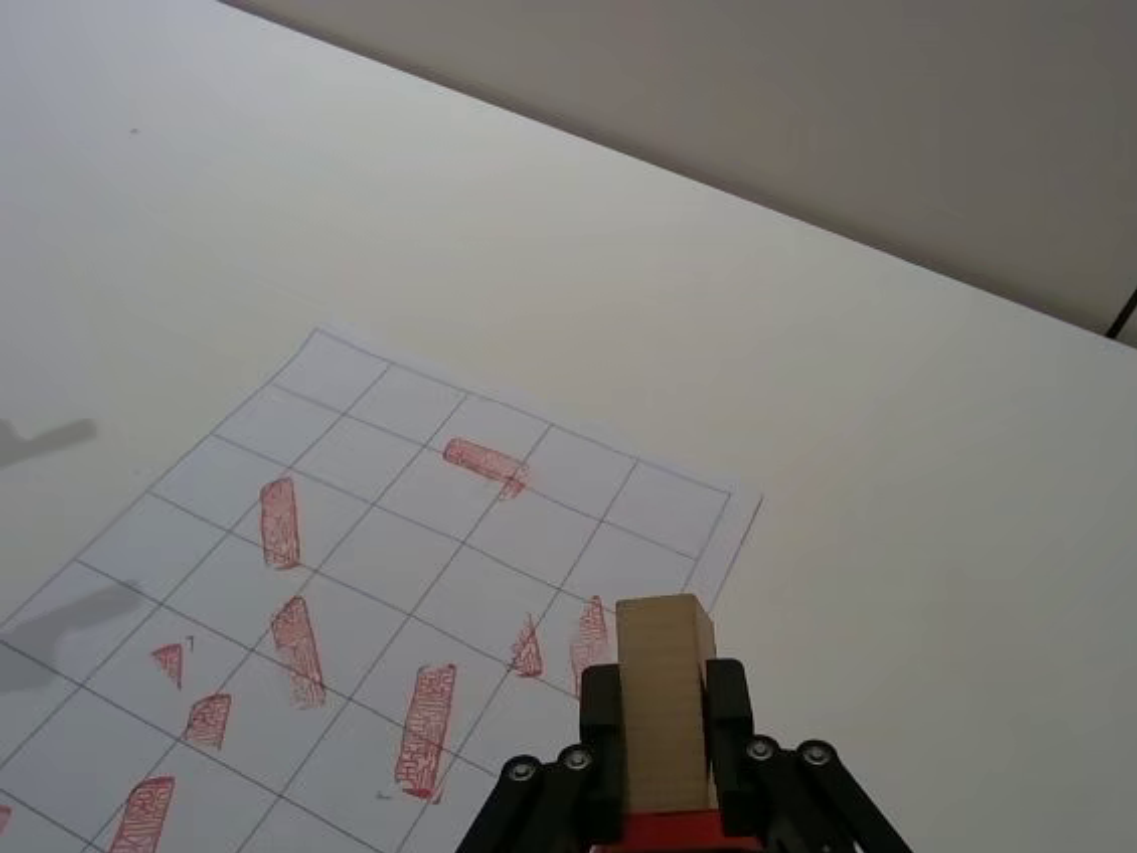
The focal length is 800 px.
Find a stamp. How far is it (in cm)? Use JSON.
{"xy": [435, 683], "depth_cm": 25.4}
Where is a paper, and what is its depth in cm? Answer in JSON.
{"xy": [270, 695], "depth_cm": 24.8}
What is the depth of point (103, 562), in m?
0.27
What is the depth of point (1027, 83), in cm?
31.3
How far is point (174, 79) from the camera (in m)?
0.44
